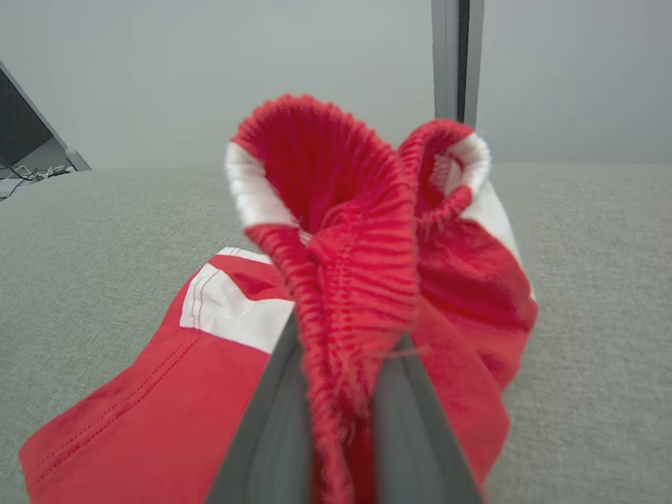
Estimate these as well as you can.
**What depth does the camera see the spot at pixel 589,341 at, in mm? Number only.**
162

**Distance from camera: which is greater, the spot at pixel 654,232 or the spot at pixel 517,397?**
spot at pixel 654,232

**Which is the far one, the spot at pixel 186,234 or the spot at pixel 102,442?**
spot at pixel 186,234

**Can you tell me which is farther away, the spot at pixel 4,271 or the spot at pixel 129,90?**
spot at pixel 129,90

